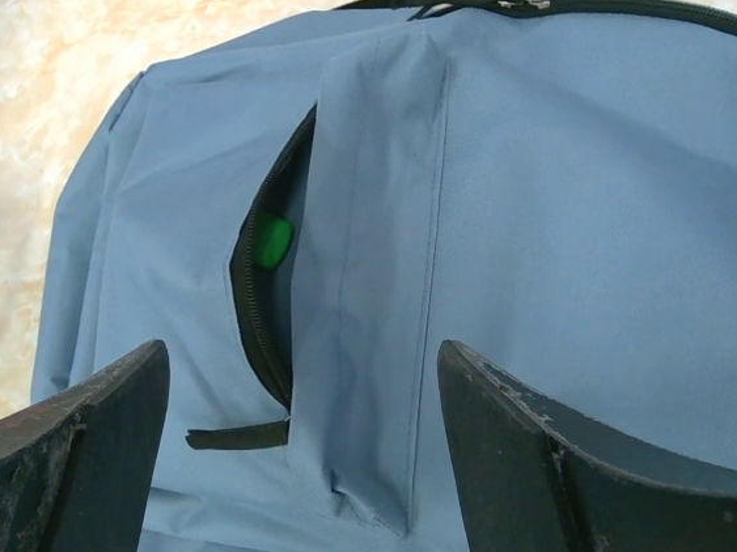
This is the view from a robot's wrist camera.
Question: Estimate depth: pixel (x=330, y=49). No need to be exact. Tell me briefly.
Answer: 300 millimetres.

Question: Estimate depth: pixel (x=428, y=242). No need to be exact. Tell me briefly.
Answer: 266 millimetres.

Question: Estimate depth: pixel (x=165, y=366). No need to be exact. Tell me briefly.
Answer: 139 millimetres.

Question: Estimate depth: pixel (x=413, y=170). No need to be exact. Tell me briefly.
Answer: 273 millimetres.

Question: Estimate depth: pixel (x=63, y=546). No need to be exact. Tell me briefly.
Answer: 80 millimetres.

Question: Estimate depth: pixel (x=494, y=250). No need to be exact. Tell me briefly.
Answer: 257 millimetres.

